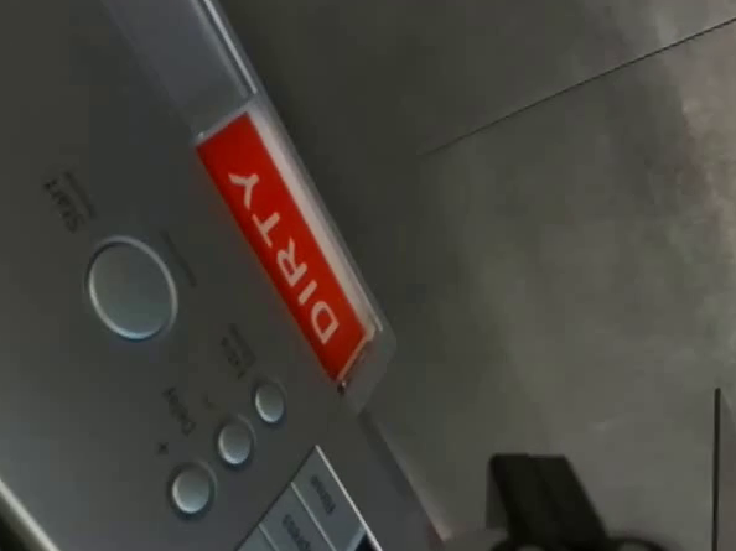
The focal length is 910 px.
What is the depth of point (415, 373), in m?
1.022
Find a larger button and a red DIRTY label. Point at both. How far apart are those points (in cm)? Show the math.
Larger button: pixel (133, 297), depth ~ 19.1 cm
Red DIRTY label: pixel (237, 159), depth ~ 24.5 cm
Offset across the image ~ 4.6 cm
Depth offset = 24.5 - 19.1 = 5.4 cm
Total distance = sqrt(offset across the image**2 + depth offset**2) = sqrt(4.6**2 + 5.4**2) = 7.1 cm
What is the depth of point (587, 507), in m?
0.145
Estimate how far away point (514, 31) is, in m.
0.814
